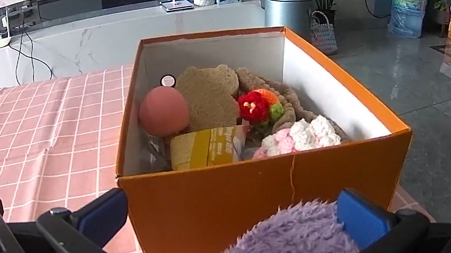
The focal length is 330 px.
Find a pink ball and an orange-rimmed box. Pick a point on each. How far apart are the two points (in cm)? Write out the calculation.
Pink ball: at (163, 115), depth: about 31.7 cm
Orange-rimmed box: at (189, 215), depth: about 20.8 cm
Difference in the image plane: about 7.8 cm
Depth difference = 31.7 - 20.8 = 10.9 cm
Straight-line distance = sqrt(difference in the image plane^2 + depth difference^2) = sqrt(7.8^2 + 10.9^2) = 13.4 cm
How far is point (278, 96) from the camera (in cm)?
37.0
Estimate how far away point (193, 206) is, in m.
0.205
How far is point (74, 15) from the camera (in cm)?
163.9
